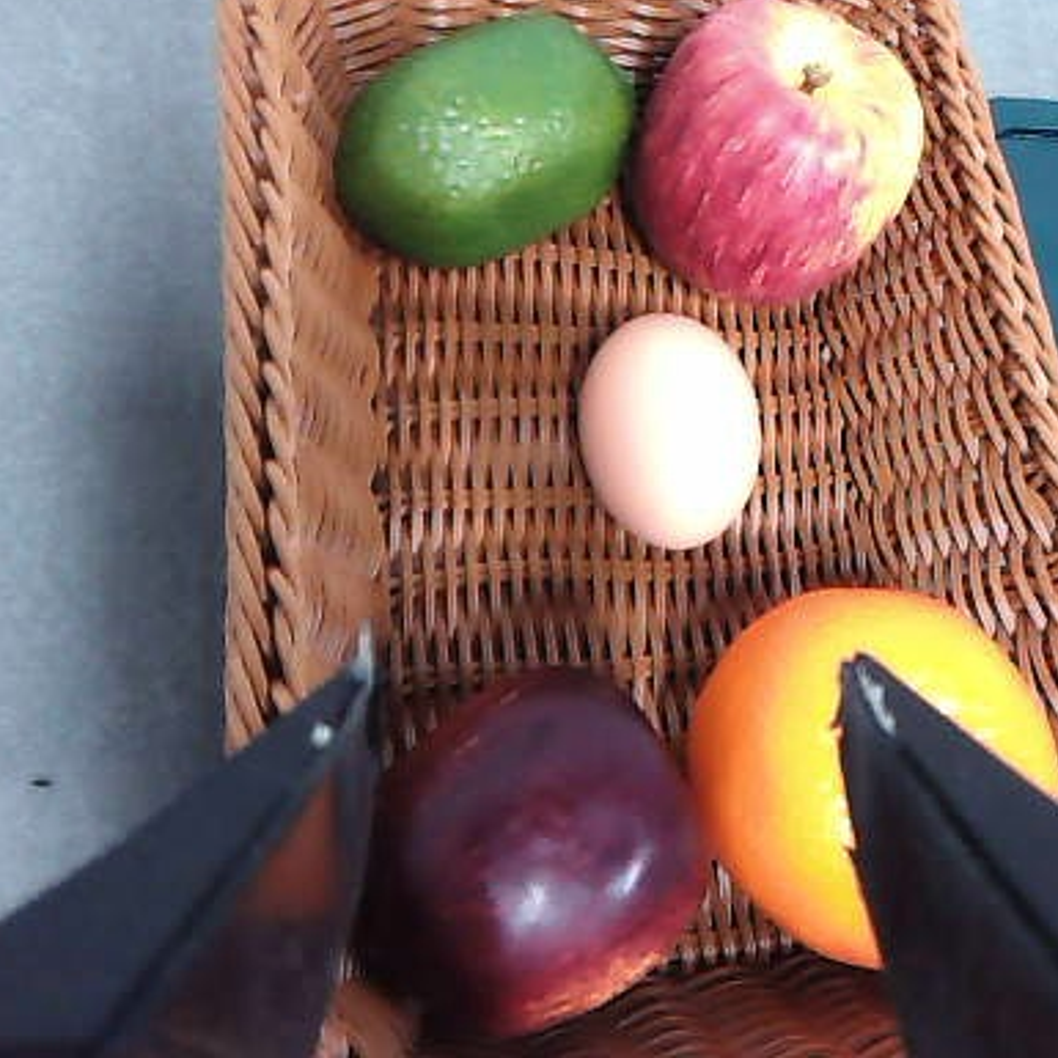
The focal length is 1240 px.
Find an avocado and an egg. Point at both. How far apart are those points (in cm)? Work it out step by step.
Avocado: pixel (487, 138), depth: about 29.0 cm
Egg: pixel (671, 405), depth: about 29.2 cm
Difference in the image plane: about 7.5 cm
Depth difference = 29.2 - 29.0 = 0.2 cm
Straight-line distance = sqrt(difference in the image plane^2 + depth difference^2) = sqrt(7.5^2 + 0.2^2) = 7.5 cm
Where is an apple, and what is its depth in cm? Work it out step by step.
Pixel: (781, 149)
Opposite edges: (695, 280), (850, 28)
Span in the image = sqrt((850 - 695)^2 + (280 - 28)^2) = 296 px
Actual span: about 7.6 cm
Depth = focal length * actual span / span in the image = 1240 * 7.6 / 296 = 31.8 cm
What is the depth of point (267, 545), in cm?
24.0
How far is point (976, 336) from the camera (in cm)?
32.4
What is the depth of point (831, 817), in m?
0.245
